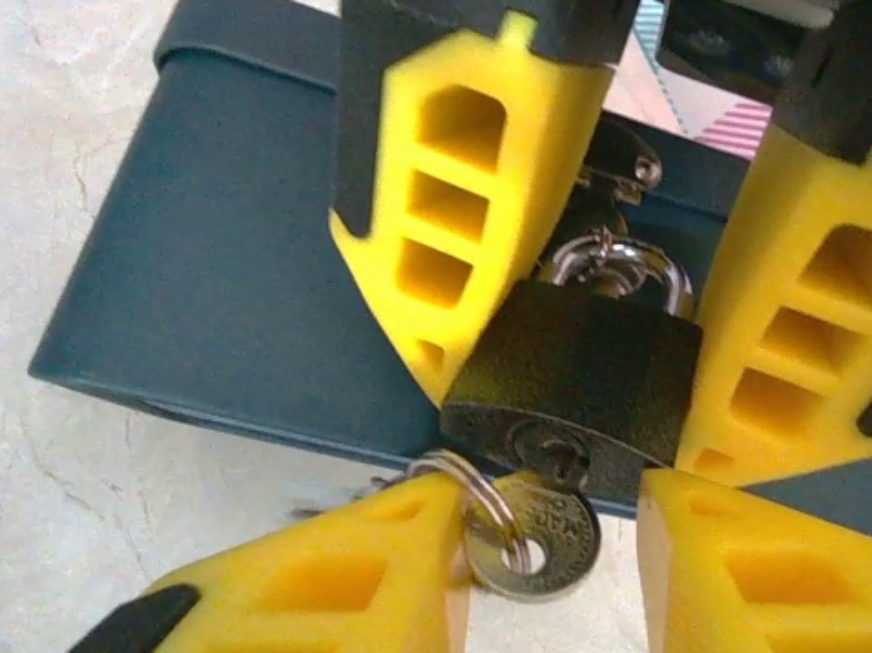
Swinging the camera left or right would put the padlock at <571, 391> farther from the centre of view. Which is it? left
A caption banner slides in from one edge of the photo. From which edge, bottom or top, must it come to cover the padlock before the key at <555, 518>? top
To push the padlock off the nearer of the photo's left and right edges, which side of it do I poke, right or left? left
